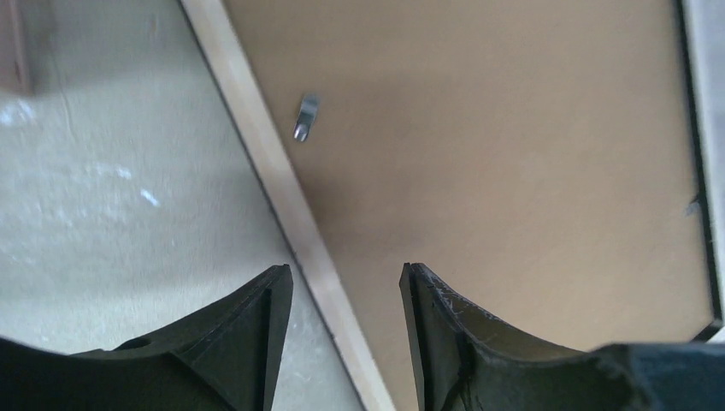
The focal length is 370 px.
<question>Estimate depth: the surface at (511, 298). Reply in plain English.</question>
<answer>I'd say 9.8 inches.</answer>
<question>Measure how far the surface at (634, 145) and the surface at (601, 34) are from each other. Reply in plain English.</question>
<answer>My estimate is 3.4 inches.</answer>
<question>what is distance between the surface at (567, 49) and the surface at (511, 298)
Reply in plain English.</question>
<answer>It comes to 6.7 inches.</answer>
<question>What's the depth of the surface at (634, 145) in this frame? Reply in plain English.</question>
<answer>I'd say 10.9 inches.</answer>
